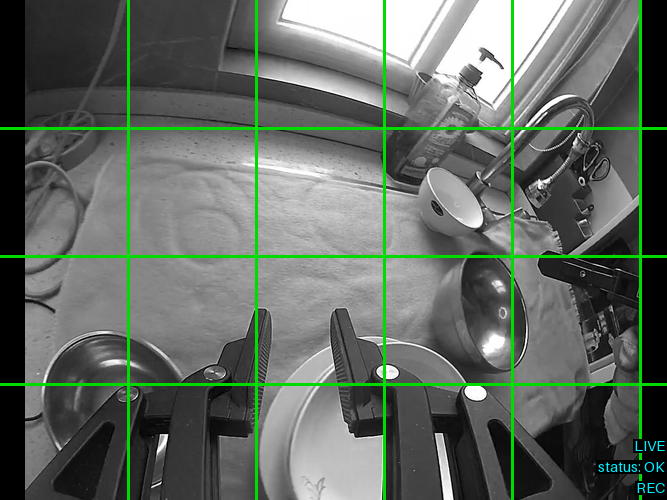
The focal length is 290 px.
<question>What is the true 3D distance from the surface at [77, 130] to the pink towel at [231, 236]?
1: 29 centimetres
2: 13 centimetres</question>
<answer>1</answer>
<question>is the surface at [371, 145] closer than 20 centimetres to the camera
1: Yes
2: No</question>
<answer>2</answer>
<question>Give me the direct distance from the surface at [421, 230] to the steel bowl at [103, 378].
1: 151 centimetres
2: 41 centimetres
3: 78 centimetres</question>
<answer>2</answer>
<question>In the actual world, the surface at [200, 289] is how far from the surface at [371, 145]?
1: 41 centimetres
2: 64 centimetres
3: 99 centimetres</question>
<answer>1</answer>
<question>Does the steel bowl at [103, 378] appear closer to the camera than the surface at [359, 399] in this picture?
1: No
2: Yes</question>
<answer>1</answer>
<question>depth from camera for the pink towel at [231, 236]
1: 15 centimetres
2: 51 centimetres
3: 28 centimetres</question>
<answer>3</answer>
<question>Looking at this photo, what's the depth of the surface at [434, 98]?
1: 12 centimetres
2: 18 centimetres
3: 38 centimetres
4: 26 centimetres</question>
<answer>3</answer>
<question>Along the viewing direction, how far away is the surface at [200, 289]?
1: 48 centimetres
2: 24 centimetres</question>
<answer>2</answer>
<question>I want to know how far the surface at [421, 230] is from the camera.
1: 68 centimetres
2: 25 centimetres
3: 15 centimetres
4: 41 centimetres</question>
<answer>4</answer>
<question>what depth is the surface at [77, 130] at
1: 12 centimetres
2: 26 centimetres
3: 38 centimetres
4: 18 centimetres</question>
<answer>2</answer>
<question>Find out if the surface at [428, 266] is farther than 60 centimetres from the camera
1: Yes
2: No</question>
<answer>2</answer>
